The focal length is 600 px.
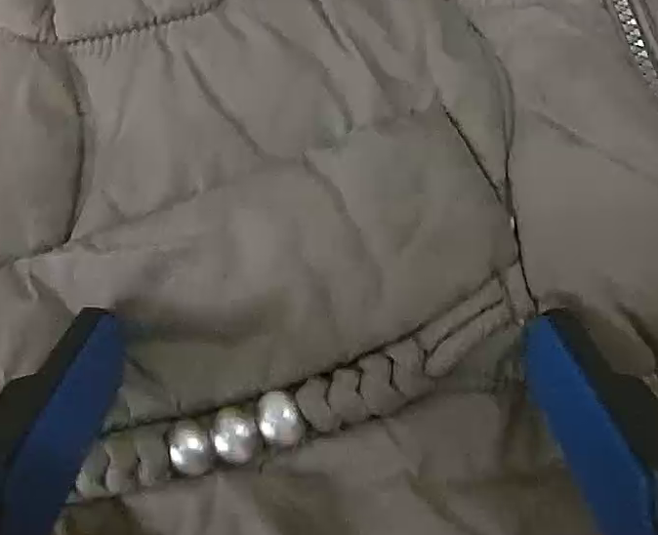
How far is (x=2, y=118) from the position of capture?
117 mm

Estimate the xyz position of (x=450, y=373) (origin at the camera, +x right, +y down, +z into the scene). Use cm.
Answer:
(2.1, 1.9, 10.4)

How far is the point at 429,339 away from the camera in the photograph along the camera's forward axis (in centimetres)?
10.3

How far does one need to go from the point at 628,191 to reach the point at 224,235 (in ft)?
0.266

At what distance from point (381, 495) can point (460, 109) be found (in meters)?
0.076

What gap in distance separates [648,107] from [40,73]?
140 millimetres

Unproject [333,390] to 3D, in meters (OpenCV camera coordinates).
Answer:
(0.001, 0.021, 0.102)

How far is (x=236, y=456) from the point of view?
0.102 m

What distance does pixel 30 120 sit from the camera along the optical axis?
11.6cm

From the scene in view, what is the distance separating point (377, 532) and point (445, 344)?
0.036 metres

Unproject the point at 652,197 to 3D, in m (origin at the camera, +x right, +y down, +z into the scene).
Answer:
(0.068, -0.012, 0.113)

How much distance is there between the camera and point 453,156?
0.368ft

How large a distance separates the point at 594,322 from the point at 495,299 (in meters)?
0.020

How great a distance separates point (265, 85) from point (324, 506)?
0.081m

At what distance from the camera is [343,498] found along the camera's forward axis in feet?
0.331

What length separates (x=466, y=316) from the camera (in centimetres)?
10.3

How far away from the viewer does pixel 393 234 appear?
10.7cm

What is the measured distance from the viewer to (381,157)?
4.39 inches
